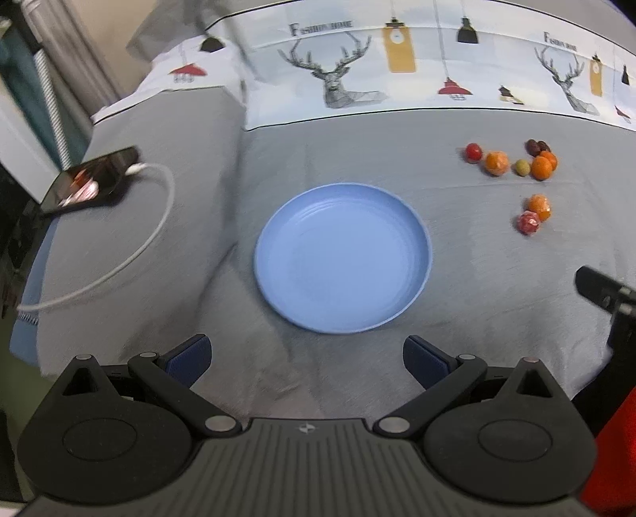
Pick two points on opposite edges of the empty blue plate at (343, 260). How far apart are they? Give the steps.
Actual size ~ 20.2 cm
Edges: (253, 258), (431, 258)
Apparent size = 431 - 253 = 178 px
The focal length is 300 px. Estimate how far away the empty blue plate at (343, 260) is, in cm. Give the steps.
Depth = focal length * actual size / apparent size = 300 * 20.2 / 178 = 34.0 cm
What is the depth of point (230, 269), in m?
0.35
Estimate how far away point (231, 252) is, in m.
0.36
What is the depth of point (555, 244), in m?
0.30
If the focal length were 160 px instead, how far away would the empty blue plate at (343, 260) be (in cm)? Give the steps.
Depth = focal length * actual size / apparent size = 160 * 20.2 / 178 = 18.2 cm
